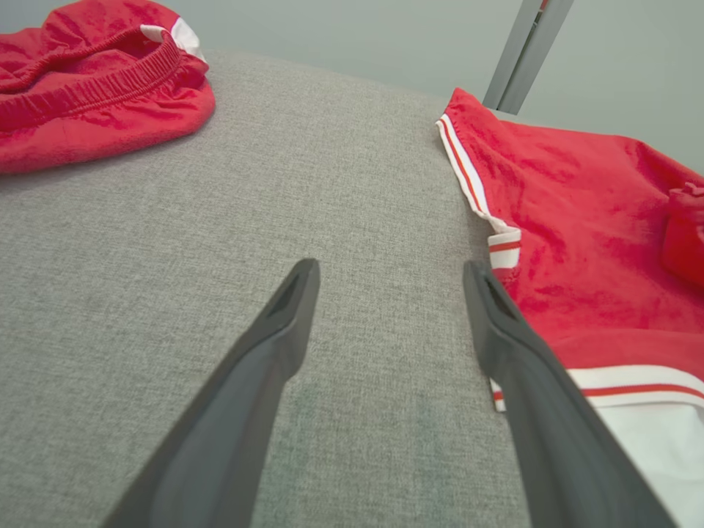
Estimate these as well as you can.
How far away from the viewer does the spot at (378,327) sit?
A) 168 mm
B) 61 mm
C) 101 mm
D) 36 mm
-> A
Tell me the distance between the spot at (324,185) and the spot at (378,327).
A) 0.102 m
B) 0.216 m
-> A
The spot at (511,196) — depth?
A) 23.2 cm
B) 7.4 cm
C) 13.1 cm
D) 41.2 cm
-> A
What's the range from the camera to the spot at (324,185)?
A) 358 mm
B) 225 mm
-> B
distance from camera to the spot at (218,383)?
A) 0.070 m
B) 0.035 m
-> A
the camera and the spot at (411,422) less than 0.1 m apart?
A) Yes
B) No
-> B
